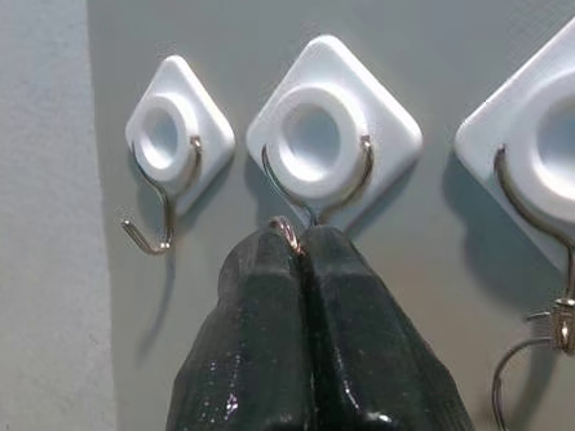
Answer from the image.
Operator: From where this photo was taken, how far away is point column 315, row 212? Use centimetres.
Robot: 13.5 centimetres
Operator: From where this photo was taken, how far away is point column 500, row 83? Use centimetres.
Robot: 10.9 centimetres
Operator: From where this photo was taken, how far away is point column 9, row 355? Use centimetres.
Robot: 28.9 centimetres
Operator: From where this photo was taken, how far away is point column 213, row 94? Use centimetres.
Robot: 16.2 centimetres
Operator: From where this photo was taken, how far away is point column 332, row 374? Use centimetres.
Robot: 6.2 centimetres
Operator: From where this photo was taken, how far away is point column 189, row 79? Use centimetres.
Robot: 16.5 centimetres
